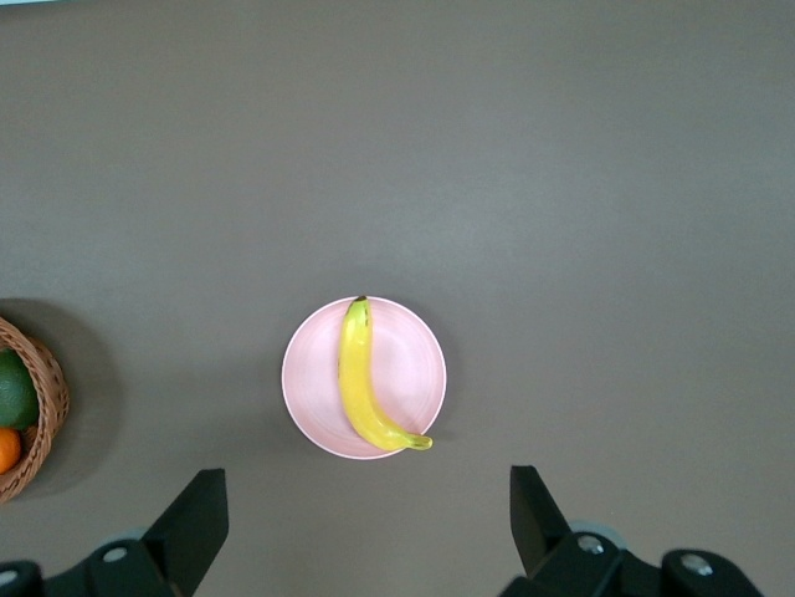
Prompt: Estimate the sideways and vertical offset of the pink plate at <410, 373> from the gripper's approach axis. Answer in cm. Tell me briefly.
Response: It's 3 centimetres right and 8 centimetres down.

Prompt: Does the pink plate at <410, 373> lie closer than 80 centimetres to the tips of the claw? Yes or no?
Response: Yes.

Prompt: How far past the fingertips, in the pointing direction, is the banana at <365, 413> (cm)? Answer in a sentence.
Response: Depth-wise, along the approach, the banana at <365, 413> lies in front of the fingers by 39 centimetres.

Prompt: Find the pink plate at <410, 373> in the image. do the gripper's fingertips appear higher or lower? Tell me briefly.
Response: The gripper's fingertips are lower in the image.

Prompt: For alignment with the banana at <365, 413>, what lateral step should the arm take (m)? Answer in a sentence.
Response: The lateral move that lines the hand up with the banana at <365, 413> is 0.03 metres left.

